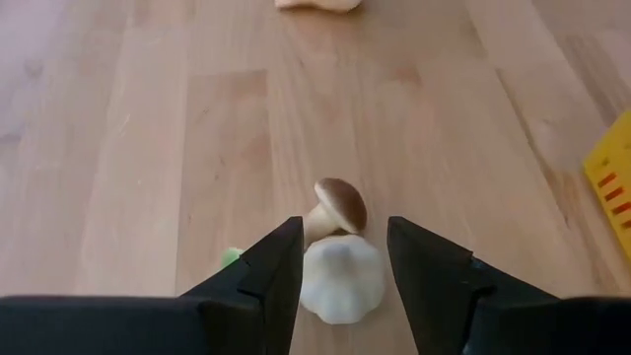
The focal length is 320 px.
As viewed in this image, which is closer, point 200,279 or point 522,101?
point 200,279

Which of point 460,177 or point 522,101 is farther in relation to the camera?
point 522,101

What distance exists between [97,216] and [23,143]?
0.234ft

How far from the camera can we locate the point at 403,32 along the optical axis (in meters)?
0.212

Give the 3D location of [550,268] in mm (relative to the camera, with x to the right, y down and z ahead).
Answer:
(106, 40, 144)

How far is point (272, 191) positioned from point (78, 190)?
103 millimetres

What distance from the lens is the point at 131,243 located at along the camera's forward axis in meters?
0.153

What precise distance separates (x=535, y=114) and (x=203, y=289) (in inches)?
7.80

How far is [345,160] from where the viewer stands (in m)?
0.170

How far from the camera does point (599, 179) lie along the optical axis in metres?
0.152

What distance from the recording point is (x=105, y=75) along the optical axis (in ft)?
0.657

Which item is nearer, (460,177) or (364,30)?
(460,177)

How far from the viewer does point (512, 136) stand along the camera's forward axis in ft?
0.573

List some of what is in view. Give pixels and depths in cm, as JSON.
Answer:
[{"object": "white garlic bulb", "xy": [340, 279], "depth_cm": 12.8}, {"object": "brown-capped mushroom", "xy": [335, 208], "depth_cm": 13.5}]

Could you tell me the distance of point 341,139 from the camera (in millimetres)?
176

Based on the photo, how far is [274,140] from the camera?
17.7cm

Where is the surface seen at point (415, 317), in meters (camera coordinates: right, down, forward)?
(0.026, 0.037, 0.086)
